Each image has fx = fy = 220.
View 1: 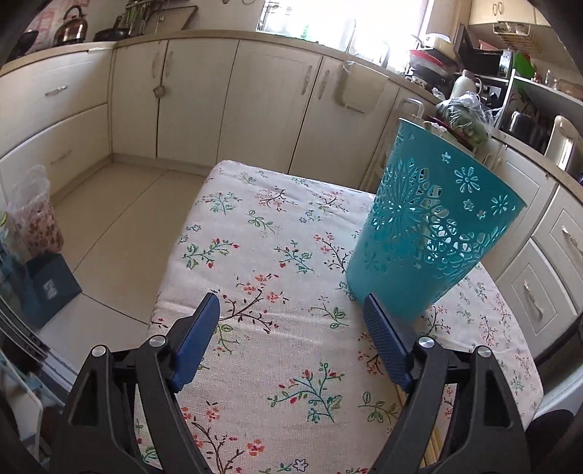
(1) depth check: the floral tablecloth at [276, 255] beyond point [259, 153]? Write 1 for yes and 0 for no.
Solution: 0
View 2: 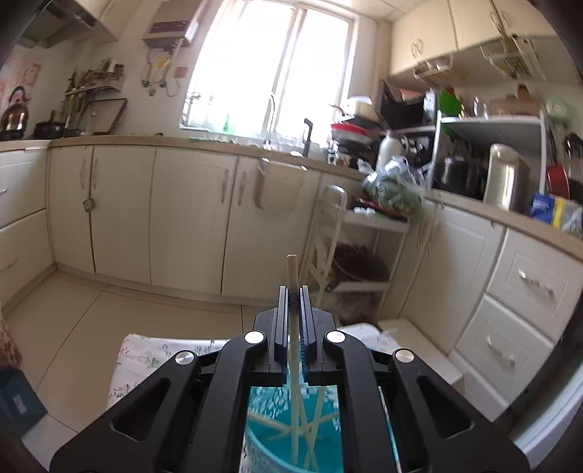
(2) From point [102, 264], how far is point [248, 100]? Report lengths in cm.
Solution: ~137.0 cm
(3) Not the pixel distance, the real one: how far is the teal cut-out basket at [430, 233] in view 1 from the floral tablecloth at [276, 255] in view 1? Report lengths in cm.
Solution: ~14.1 cm
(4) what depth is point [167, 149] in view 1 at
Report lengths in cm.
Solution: ~101.1 cm
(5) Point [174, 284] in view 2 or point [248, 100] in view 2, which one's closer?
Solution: point [174, 284] in view 2
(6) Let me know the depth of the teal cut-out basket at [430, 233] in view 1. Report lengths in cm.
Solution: ~13.0 cm
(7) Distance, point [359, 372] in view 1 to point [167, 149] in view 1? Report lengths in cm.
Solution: ~125.5 cm
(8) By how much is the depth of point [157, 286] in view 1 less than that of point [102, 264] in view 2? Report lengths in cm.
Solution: 27.3 cm
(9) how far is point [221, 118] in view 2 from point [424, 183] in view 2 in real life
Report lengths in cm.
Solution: ~128.1 cm
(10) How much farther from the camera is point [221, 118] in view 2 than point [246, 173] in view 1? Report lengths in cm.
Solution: 99.2 cm
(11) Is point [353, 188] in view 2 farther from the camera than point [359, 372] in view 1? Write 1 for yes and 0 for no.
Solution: 1
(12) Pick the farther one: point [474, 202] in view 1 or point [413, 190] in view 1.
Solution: point [413, 190] in view 1
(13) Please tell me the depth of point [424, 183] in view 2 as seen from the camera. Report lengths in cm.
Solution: ~78.6 cm
